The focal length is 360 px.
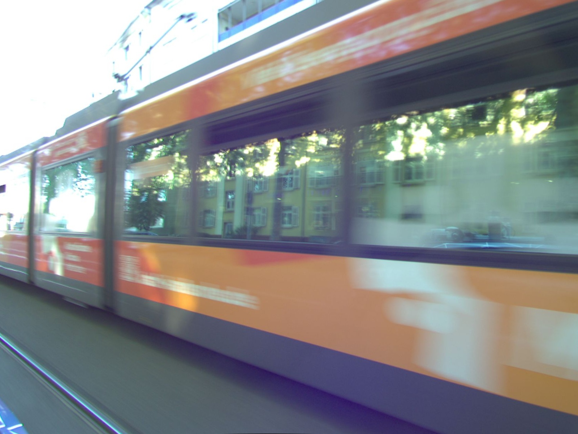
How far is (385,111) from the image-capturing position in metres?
2.38

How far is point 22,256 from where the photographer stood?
7310 millimetres

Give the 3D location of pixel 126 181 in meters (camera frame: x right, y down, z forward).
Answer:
(-2.07, -0.44, 4.48)

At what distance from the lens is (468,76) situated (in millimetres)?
2097

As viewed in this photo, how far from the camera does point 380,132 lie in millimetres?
2380

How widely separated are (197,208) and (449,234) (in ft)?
7.75

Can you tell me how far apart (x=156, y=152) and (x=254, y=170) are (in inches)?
63.1

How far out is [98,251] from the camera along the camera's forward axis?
16.2 ft

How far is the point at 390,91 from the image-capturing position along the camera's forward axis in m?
2.36

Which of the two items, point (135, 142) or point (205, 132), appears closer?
point (205, 132)

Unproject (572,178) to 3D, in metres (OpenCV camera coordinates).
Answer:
(1.35, -0.18, 1.79)

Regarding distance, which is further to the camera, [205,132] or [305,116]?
[205,132]

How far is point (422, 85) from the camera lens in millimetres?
2179

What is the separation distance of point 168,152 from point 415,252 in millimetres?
3318

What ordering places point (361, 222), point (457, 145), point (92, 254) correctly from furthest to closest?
1. point (92, 254)
2. point (361, 222)
3. point (457, 145)

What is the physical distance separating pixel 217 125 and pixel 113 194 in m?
2.31

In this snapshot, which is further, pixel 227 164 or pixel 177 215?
pixel 177 215

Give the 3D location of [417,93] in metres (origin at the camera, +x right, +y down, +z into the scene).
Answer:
(0.77, -0.73, 2.23)

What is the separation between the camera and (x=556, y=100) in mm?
1804

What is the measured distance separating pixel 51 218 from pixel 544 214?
7.09 m

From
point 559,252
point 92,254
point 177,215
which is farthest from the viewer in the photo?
point 92,254

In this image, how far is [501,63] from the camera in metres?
1.91

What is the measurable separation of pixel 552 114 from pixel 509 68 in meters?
0.32
